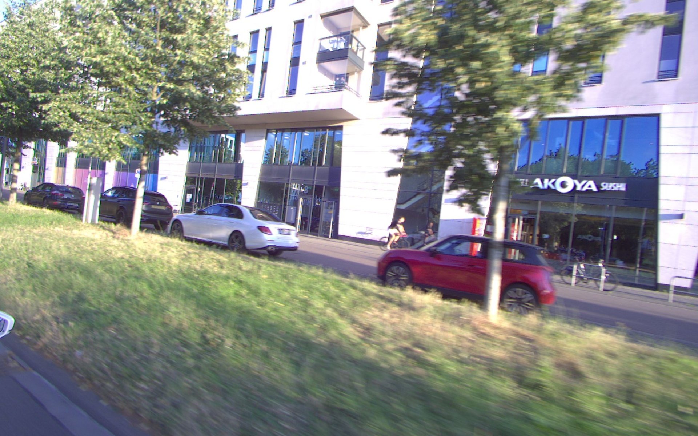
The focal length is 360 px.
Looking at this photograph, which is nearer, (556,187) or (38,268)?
(38,268)

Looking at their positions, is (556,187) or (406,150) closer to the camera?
(406,150)

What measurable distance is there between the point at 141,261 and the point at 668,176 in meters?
18.6

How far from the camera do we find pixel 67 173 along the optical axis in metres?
43.0

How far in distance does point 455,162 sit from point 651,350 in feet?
13.0

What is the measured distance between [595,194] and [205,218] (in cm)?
1594

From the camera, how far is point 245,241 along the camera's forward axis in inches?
409

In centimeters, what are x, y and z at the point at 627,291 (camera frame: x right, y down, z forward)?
(1024, 228, 1326)

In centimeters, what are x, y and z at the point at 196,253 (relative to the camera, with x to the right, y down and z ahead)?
(-392, 62, 911)

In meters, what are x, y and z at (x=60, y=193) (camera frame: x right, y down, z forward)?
(-14.53, -1.67, 17.97)

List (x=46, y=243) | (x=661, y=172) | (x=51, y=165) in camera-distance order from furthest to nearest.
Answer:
(x=51, y=165)
(x=661, y=172)
(x=46, y=243)

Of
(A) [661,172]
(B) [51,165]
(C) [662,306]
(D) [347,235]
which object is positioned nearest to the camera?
(C) [662,306]

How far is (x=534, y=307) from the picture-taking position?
6.71 metres

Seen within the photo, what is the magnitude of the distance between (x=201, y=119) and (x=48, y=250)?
5.14 meters

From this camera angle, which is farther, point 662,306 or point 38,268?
point 662,306

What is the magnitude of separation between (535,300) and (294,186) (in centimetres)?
2033

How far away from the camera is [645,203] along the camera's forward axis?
14780 mm

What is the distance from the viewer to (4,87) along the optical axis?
1432cm

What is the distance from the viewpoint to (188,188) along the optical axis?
30721mm

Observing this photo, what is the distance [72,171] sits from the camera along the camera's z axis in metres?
42.1

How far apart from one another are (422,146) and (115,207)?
14444 mm

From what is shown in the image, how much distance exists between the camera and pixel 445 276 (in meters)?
7.57

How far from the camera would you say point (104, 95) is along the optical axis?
947 centimetres
